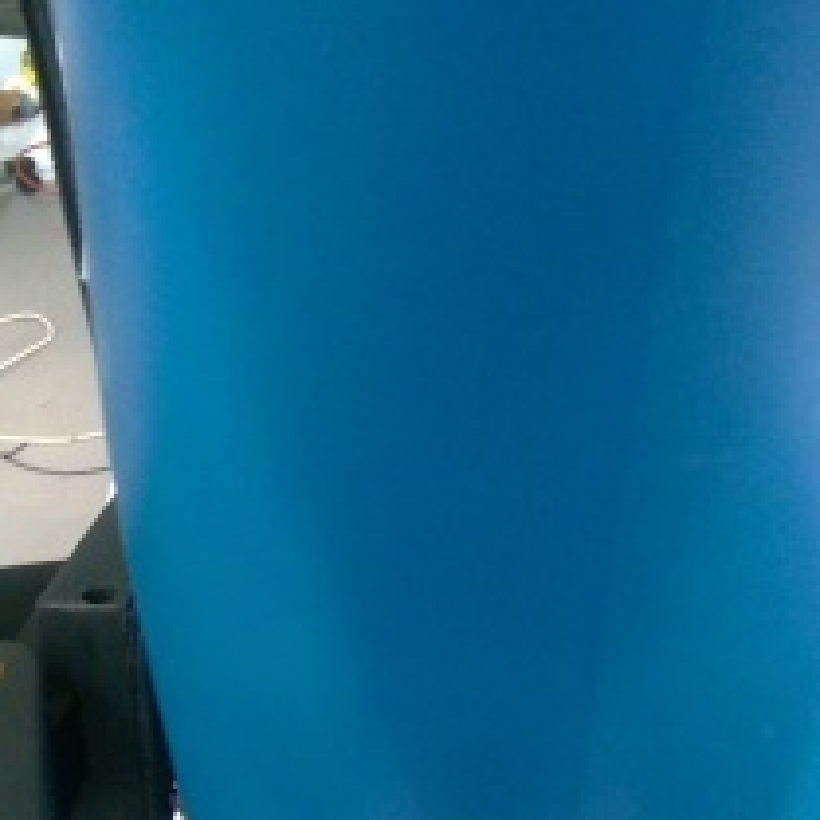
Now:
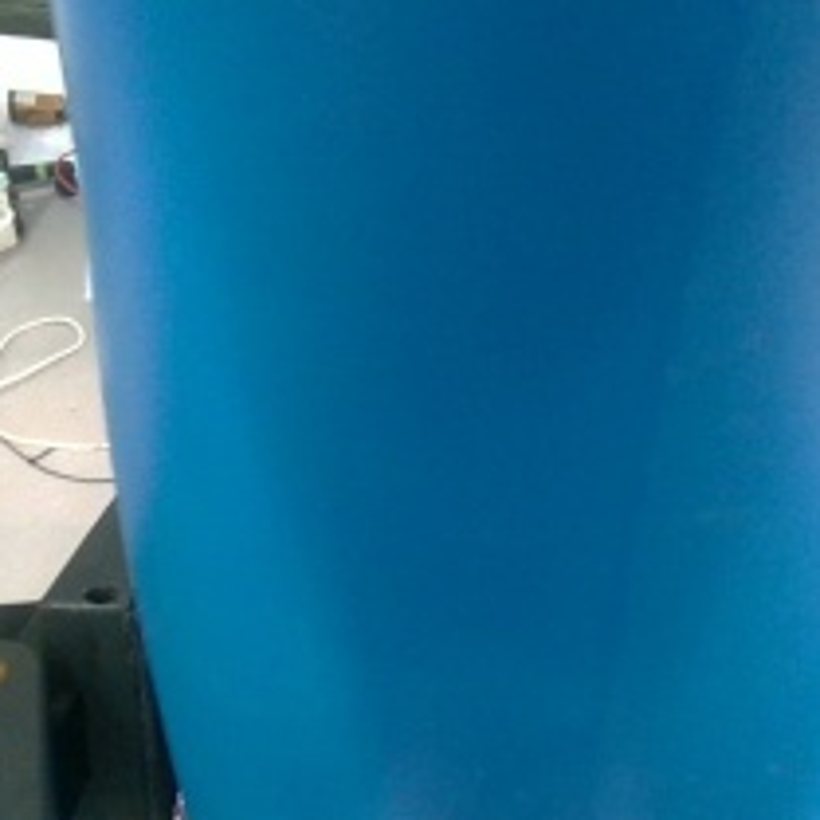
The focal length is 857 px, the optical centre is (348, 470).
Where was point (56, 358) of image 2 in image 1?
[26, 354]
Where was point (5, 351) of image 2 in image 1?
out of view
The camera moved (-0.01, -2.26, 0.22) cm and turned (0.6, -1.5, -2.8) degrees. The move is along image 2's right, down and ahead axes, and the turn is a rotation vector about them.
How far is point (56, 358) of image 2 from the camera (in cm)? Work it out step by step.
Match in image 1: (26, 354)
Lens distortion: small
Without the rotation = (26, 354) rotated by (-0.6, 1.5, 2.8) degrees = (58, 349)
Parallax in y = 349 - 358 = -9 px, too small to triangulate
Depth ≈ 201.8 cm
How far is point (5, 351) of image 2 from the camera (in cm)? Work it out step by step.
Match in image 1: out of view, so can't triangulate
Depth ≈ 207.7 cm
